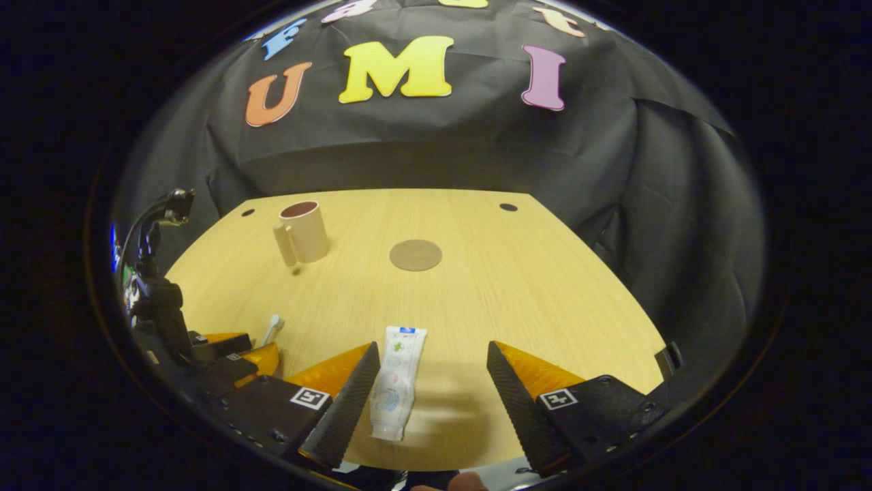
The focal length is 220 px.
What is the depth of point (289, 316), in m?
0.27
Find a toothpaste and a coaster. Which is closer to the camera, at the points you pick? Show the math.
Toothpaste: at (392, 397), depth ≈ 18.2 cm
Coaster: at (416, 254), depth ≈ 39.7 cm
Compare the depths: 18.2 < 39.7
Closer to the camera: toothpaste
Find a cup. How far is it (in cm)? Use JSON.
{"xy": [301, 219], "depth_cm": 31.6}
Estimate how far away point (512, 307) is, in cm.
29.7
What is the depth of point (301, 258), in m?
0.36
